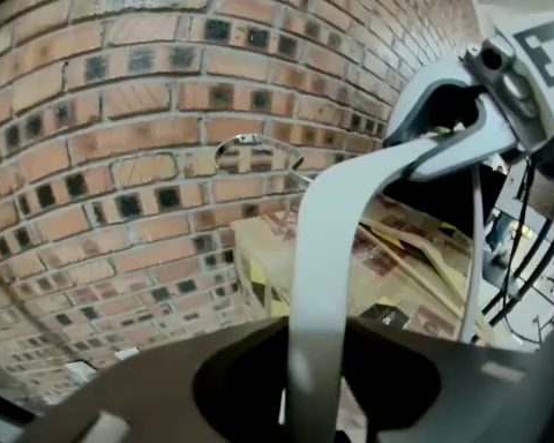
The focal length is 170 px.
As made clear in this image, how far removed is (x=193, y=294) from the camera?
45.1 centimetres

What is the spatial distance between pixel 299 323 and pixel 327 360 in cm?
2.4

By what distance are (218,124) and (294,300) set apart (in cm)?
33.2

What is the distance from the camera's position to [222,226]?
0.41 m

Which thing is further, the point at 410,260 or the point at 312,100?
the point at 312,100

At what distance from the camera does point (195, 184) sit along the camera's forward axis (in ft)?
1.10

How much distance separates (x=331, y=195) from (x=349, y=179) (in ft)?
0.06

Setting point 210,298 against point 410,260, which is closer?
point 410,260

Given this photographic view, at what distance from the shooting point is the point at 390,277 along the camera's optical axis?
0.778 ft

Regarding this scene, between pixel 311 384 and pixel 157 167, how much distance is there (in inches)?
14.50

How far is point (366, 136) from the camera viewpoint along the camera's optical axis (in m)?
0.47

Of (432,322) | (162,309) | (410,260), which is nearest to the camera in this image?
(432,322)

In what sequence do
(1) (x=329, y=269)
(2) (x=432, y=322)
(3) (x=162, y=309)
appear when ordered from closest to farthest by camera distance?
(1) (x=329, y=269) → (2) (x=432, y=322) → (3) (x=162, y=309)

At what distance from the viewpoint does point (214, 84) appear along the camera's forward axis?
0.27 metres

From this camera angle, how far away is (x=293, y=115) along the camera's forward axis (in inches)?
13.97

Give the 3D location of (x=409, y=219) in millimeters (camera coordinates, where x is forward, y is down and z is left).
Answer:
(442, -12, -404)

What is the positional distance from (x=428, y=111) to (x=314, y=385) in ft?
0.74

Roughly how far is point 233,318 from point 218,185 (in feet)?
1.57

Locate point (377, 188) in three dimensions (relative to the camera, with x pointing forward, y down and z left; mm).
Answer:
(98, -22, -63)

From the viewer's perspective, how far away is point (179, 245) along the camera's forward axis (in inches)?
14.76

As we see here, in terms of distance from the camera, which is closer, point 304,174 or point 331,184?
point 331,184

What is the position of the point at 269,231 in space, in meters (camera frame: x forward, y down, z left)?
(0.330, 0.018, 0.014)

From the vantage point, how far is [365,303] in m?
0.19
